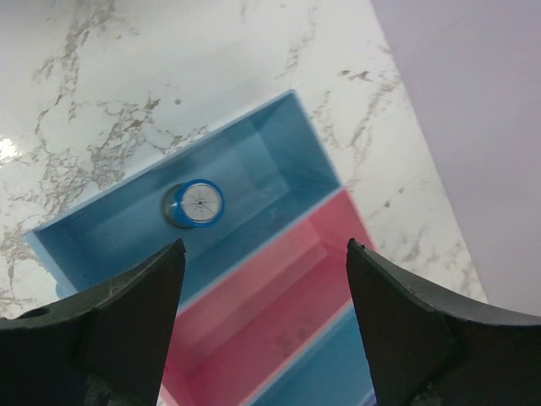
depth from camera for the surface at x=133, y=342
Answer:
0.093m
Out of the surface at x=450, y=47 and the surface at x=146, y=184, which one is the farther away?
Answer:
the surface at x=450, y=47
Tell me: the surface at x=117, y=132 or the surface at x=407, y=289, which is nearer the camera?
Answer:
the surface at x=407, y=289
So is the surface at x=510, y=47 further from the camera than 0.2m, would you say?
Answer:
yes
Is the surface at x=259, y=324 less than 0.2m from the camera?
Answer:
no
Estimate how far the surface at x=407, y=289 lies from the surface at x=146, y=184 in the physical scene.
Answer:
0.193m
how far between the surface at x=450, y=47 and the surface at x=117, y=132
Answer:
0.296m
